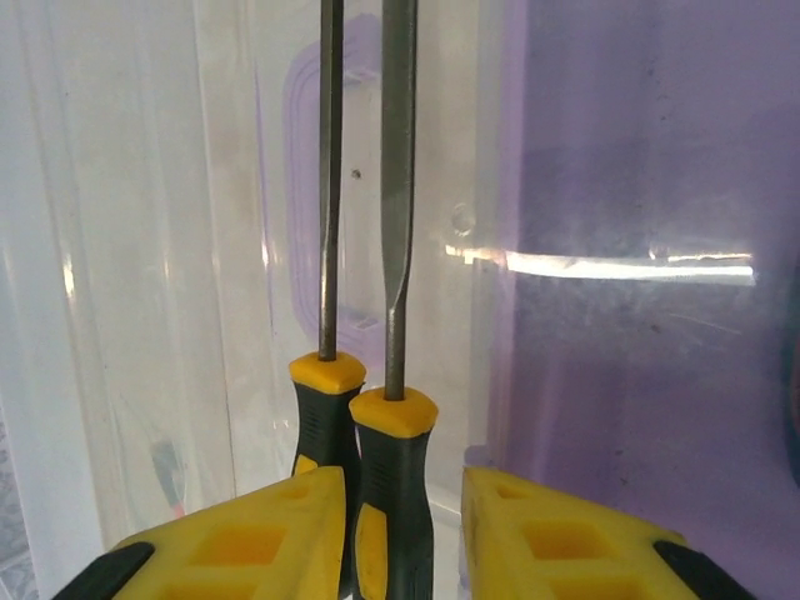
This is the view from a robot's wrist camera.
offset from gripper axis to the yellow-and-black screwdriver at [393, 415]: Left by 0.2 cm, up by 1.3 cm.
forward gap from fingertips along the tool axis to the yellow-and-black screwdriver at [393, 415]: 0.6 cm.
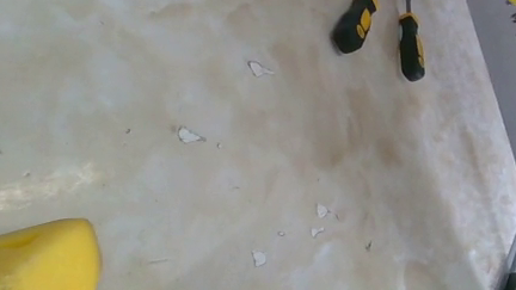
forward gap from fingertips along the tool axis to the yellow-and-black-handled screwdriver at [351, 30]: 18.3 cm.
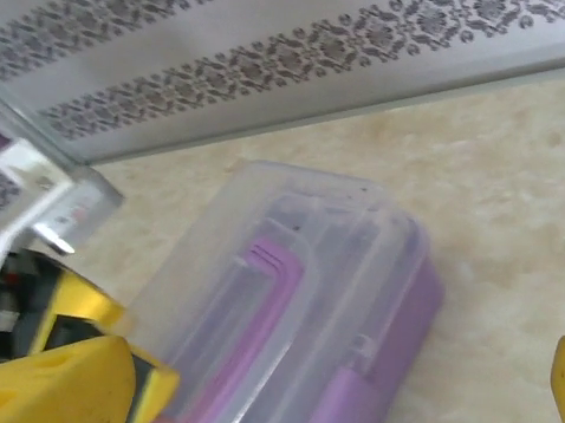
forward gap from fingertips along the tool axis to the lid: 14.4 cm.
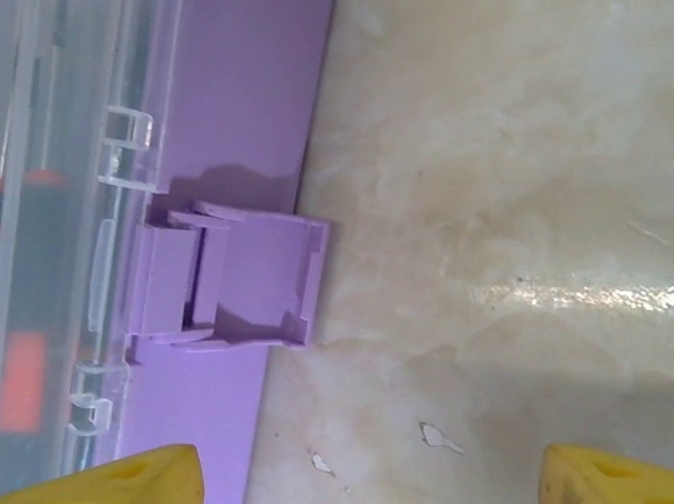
forward gap from fingertips along the tool axis to the case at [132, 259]: 6.3 cm.
